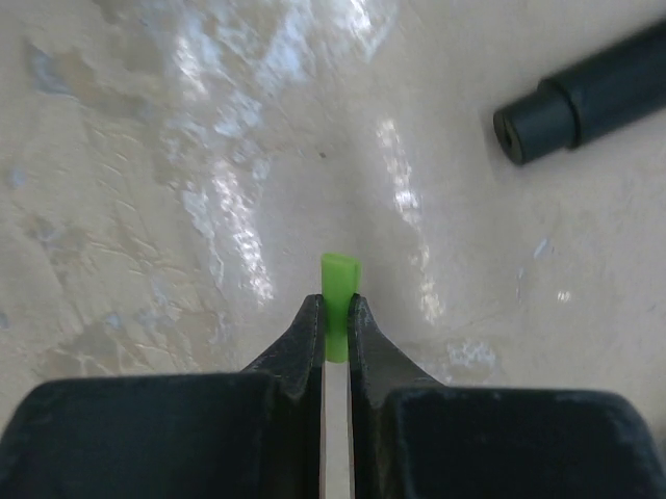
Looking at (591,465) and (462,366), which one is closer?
(591,465)

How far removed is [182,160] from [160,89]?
30 mm

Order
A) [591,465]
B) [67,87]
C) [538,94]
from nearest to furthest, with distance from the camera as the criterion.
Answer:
[591,465] → [538,94] → [67,87]

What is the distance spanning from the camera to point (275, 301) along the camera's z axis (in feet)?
0.624

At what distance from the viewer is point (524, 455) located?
0.097ft

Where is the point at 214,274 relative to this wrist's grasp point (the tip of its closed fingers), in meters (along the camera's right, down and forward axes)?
(-0.057, -0.009, 0.038)

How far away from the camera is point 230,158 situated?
176 mm

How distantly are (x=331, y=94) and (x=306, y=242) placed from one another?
64mm

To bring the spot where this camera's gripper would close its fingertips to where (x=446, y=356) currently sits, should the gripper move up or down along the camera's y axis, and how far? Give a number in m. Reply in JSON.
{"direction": "down", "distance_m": 0.030}

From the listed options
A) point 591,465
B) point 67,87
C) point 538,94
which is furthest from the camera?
point 67,87

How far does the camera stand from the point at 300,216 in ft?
0.595

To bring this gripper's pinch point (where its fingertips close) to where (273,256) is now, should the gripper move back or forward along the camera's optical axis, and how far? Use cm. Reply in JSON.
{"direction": "forward", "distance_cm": 3.6}

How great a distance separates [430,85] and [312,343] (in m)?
0.125

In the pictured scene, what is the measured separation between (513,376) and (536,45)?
148 millimetres

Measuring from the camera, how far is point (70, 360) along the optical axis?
0.650 ft

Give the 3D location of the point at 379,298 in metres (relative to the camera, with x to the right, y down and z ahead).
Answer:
(0.018, 0.020, 0.189)

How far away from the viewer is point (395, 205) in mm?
180

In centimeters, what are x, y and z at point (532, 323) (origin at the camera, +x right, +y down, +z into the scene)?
(9.0, 3.2, 19.1)

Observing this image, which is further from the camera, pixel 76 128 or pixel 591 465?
pixel 76 128

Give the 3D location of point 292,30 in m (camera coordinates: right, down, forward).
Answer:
(-0.020, -0.091, 0.164)

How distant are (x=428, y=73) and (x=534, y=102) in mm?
44

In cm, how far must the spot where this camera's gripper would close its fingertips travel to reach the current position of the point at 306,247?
4.3

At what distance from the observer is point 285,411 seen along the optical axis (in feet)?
0.134

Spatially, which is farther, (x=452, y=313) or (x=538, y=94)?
(x=452, y=313)

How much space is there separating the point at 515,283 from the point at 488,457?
0.565 ft

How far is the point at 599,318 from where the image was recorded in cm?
19.0

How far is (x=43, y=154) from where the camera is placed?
6.94 inches
